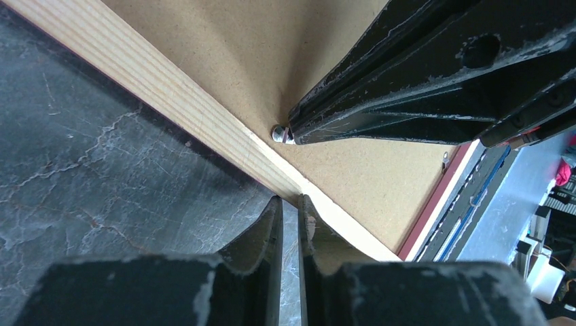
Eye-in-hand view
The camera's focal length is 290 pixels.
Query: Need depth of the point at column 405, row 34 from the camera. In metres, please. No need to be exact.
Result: 0.09 m
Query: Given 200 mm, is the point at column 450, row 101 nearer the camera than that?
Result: yes
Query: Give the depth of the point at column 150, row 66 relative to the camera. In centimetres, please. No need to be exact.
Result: 9 cm
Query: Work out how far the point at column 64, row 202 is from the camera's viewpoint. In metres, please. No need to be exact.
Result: 0.10 m
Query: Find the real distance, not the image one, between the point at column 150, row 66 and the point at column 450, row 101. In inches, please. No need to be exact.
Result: 4 in
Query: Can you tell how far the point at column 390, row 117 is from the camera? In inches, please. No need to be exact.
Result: 5 in
